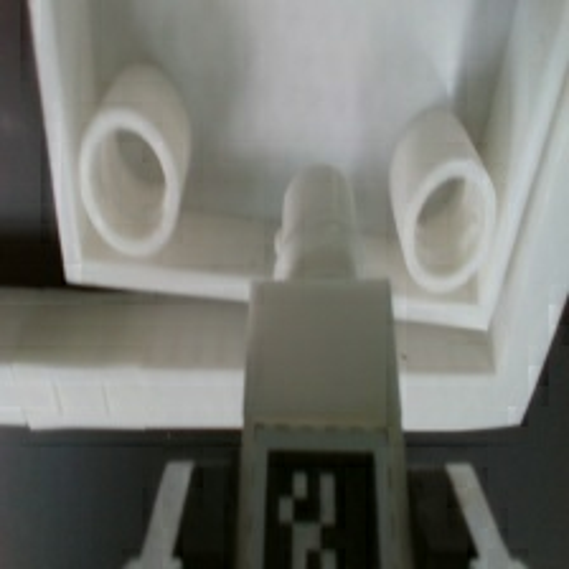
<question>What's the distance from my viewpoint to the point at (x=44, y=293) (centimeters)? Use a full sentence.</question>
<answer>The point at (x=44, y=293) appears at a camera distance of 18.5 centimeters.</answer>
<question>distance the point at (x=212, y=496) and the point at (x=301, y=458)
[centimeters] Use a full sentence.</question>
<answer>The real-world distance between the point at (x=212, y=496) and the point at (x=301, y=458) is approximately 1.8 centimeters.</answer>
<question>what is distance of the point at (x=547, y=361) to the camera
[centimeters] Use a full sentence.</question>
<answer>From where the picture was taken, the point at (x=547, y=361) is about 20.8 centimeters away.</answer>
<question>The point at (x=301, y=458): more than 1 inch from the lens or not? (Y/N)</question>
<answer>Y</answer>
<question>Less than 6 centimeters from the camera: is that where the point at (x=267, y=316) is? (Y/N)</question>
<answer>N</answer>
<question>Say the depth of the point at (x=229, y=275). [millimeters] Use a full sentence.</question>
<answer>The point at (x=229, y=275) appears at a camera distance of 153 millimeters.</answer>
